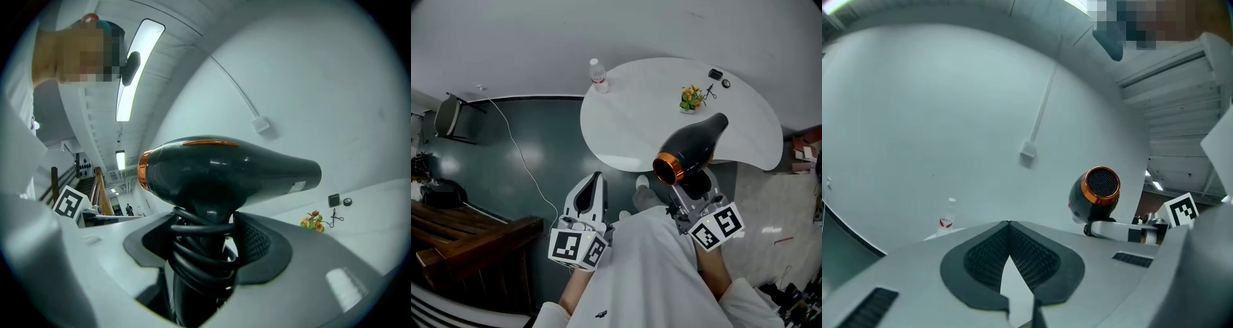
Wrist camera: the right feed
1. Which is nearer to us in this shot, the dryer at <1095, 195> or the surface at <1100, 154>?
the dryer at <1095, 195>
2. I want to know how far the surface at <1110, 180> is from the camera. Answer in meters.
approximately 0.162 meters
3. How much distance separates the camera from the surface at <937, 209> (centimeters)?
approximately 60.1 centimeters
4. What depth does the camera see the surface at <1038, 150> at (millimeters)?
approximately 816 millimeters
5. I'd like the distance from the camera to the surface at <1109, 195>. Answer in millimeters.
approximately 154 millimeters
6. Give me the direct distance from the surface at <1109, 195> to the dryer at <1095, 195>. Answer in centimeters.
approximately 2.2 centimeters
